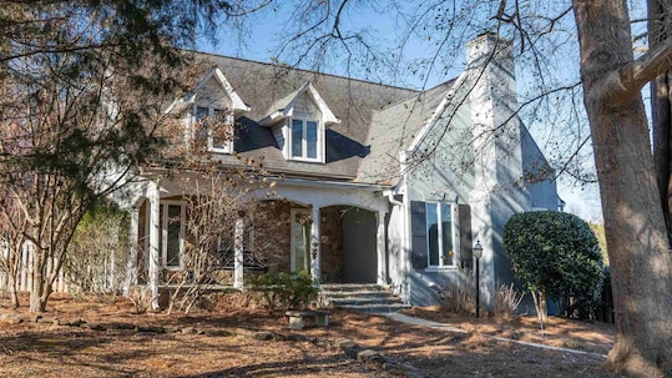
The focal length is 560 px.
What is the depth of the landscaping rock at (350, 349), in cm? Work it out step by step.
Endpoints: (337, 340), (358, 353)
Actual size ≈ 33.8 cm
Apparent size = √((358 − 337)² + (353 − 340)²) = 25 px
Distance = focal length × actual size / apparent size = 560 × 33.8 / 25 = 757.1 cm
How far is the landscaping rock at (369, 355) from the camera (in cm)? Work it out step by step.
Endpoints: (356, 356), (380, 355)
Actual size ≈ 29.9 cm
Apparent size = √((380 − 356)² + (356 − 355)²) = 24 px
Distance = focal length × actual size / apparent size = 560 × 29.9 / 24 = 697.7 cm
